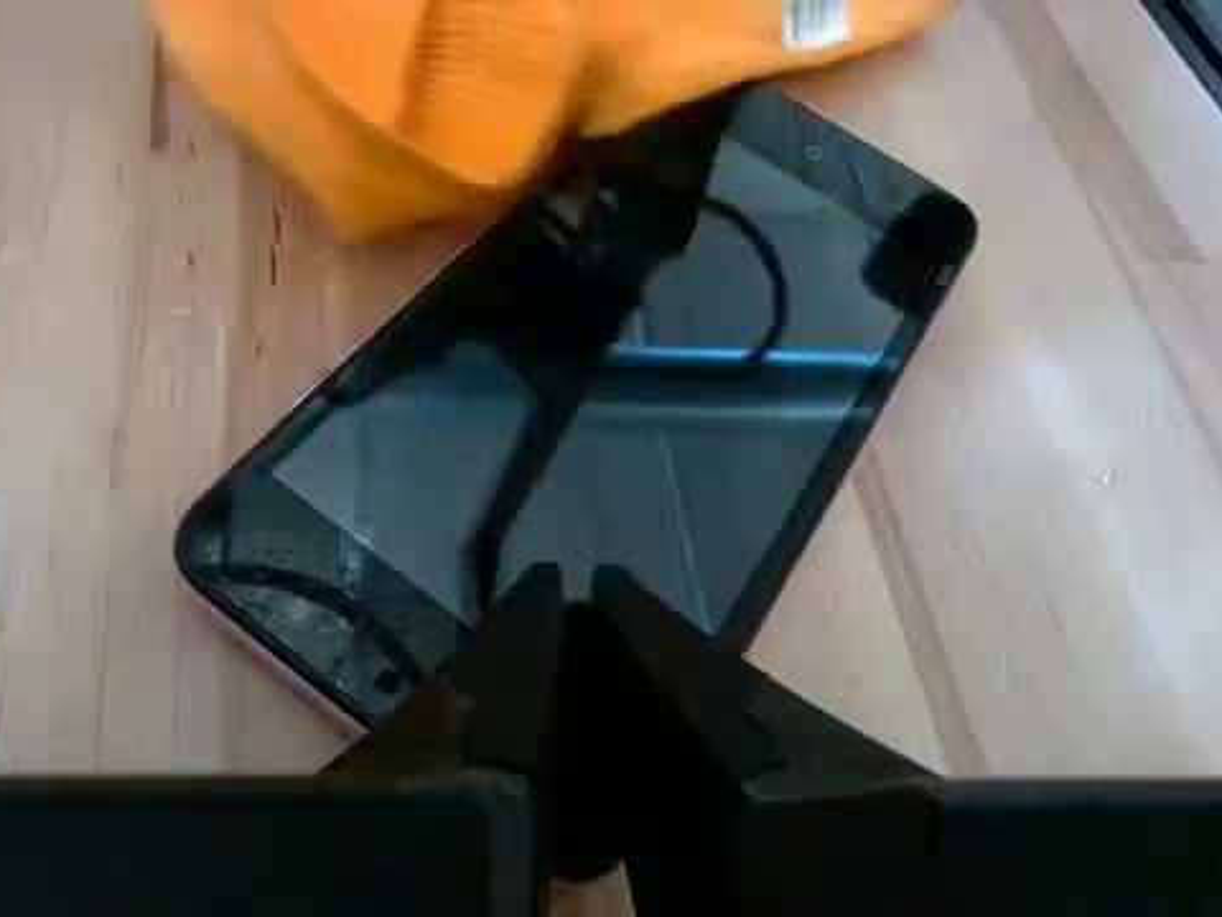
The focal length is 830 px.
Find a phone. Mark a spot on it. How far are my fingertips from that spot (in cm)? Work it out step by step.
Where the fingertips would meet: pixel (579, 612), depth ≈ 11.0 cm
Phone: pixel (607, 406), depth ≈ 12.9 cm
Ahead = object depth - fingertip depth = 12.9 - 11.0 = 1.9 cm
Right of the fingertips ≈ 0.6 cm
Down from the fingertips ≈ -2.9 cm
Distance = sqrt(ahead^2 + right^2 + down^2) = sqrt(1.9^2 + 0.6^2 + (-2.9)^2) = 3.5 cm
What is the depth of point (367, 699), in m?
0.10
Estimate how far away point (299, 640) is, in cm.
10.8
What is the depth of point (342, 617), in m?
0.11
